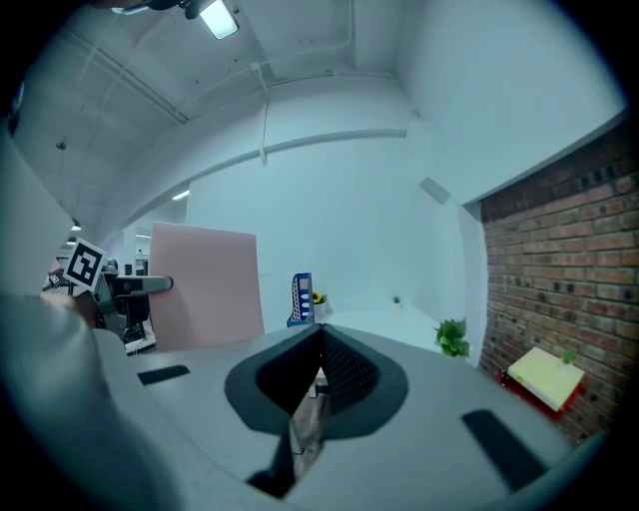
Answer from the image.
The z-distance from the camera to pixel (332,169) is 106.4 centimetres.
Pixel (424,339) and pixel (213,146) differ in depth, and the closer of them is pixel (424,339).
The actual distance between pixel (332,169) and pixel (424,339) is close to 119.3 centimetres.
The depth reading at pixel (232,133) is 119.5 centimetres.
